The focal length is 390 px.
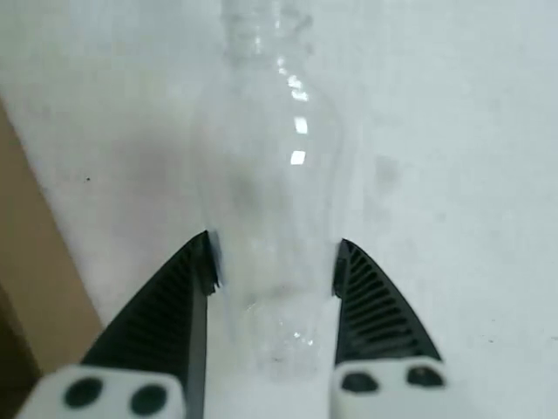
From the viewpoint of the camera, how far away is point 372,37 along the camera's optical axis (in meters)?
0.15

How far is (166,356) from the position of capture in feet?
0.28

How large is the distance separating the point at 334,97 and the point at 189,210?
7.0cm

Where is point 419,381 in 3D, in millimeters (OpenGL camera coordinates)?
(26, -33, -76)

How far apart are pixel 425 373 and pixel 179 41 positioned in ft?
0.43

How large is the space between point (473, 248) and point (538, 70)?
0.08m

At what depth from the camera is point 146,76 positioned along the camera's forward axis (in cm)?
14.2

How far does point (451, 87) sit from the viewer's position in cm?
15.3

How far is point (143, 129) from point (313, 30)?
0.07 metres

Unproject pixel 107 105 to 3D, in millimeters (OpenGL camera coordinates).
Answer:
(-64, 38, -142)

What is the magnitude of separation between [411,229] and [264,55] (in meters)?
0.09

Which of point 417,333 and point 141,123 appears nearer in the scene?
point 417,333

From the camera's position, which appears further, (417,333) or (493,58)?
(493,58)

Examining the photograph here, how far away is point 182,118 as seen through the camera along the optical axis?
146mm

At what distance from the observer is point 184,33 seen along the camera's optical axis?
0.464ft

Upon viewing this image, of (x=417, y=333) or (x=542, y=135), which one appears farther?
(x=542, y=135)

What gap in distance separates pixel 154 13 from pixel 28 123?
2.33 inches

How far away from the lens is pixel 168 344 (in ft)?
0.29

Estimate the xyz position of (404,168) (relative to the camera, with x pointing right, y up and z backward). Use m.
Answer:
(0.047, 0.016, -0.157)

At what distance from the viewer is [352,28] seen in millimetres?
147

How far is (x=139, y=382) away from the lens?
0.07 m
